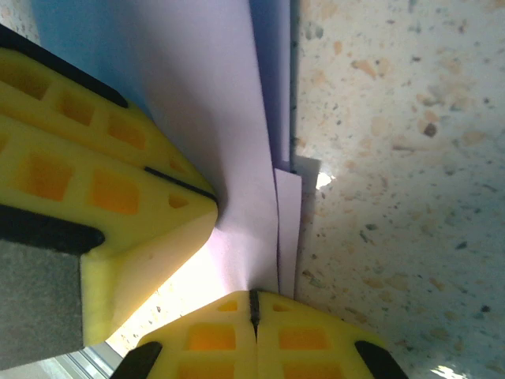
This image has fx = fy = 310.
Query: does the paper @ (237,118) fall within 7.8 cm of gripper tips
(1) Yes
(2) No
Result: 1
